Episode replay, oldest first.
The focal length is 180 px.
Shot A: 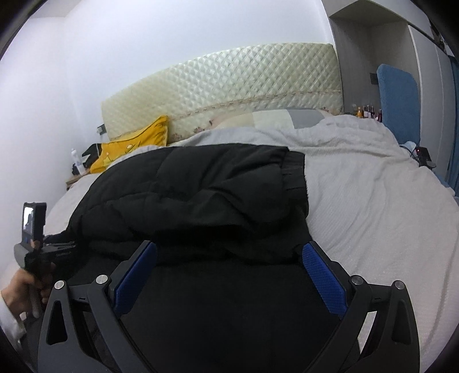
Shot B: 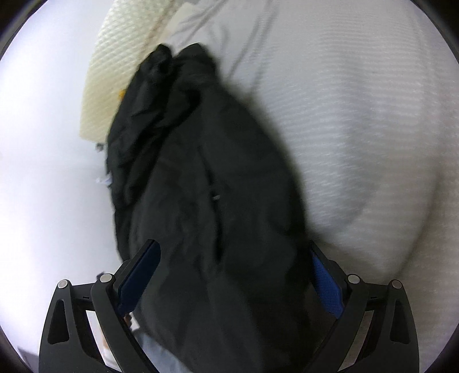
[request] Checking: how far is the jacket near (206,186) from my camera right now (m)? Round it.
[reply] 0.17 meters
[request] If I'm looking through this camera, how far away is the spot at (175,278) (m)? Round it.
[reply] 0.16 meters
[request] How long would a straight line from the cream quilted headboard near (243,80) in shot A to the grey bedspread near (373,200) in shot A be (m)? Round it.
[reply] 0.92 meters
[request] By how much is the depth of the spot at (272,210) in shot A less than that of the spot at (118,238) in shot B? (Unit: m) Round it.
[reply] 0.26 meters
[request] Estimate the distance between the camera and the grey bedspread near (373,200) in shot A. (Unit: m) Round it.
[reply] 0.28 meters
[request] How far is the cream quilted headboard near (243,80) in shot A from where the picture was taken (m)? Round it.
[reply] 0.88 meters
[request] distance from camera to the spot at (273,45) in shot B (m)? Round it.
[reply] 0.15 meters
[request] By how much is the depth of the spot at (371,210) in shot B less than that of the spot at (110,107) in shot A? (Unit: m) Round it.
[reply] 0.92 meters
